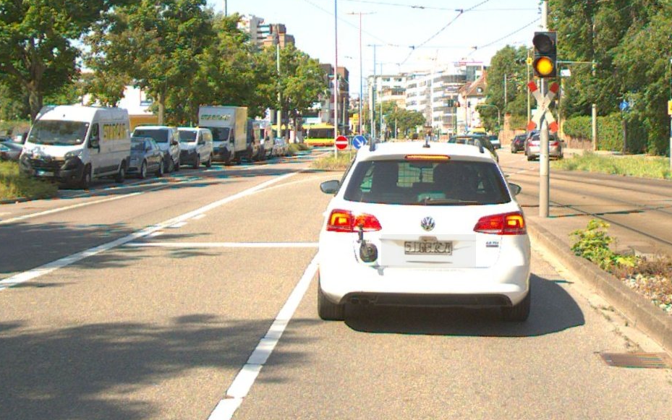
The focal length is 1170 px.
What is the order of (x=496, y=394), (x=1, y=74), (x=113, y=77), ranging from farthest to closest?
(x=113, y=77) > (x=1, y=74) > (x=496, y=394)

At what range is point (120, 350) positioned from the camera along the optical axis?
8.40 meters

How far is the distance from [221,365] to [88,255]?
7.36 meters

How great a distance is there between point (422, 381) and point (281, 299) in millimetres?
3799

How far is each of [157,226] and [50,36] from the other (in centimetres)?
2886

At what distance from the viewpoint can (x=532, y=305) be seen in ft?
31.3

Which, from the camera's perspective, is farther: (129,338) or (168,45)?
(168,45)

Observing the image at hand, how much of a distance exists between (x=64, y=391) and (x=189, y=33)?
5586cm

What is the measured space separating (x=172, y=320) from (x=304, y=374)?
2.41 metres

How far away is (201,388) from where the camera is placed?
7.18 metres

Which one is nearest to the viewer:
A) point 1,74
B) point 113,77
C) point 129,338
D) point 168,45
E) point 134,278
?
point 129,338

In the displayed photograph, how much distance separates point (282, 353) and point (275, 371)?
2.35 ft

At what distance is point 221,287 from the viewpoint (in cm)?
1196

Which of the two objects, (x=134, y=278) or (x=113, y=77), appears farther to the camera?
(x=113, y=77)

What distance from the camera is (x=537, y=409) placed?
21.8ft

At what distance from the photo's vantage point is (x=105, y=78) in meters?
51.3

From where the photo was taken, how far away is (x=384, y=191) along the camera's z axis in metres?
9.01

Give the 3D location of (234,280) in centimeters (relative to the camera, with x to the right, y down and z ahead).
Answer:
(-106, 70, 1247)

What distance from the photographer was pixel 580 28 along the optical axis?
2505 inches

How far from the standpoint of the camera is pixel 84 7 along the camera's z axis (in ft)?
131

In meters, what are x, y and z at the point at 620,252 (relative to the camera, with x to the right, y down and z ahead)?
(3.46, 0.50, 14.05)

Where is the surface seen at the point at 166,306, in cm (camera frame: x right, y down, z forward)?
(-150, 82, 1059)

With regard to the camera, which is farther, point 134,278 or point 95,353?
point 134,278
